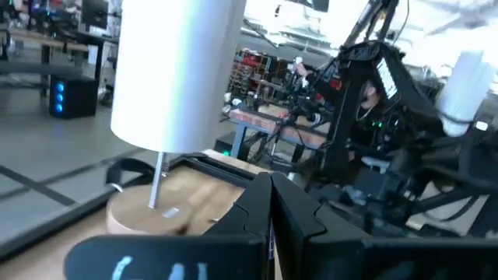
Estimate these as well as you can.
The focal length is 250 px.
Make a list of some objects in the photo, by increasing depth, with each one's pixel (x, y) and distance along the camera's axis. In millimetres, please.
- white paper towel roll: [174, 60], 316 mm
- wooden workbench: [44, 261], 331 mm
- wooden workbench: [19, 34], 2008 mm
- black computer tower: [71, 97], 3057 mm

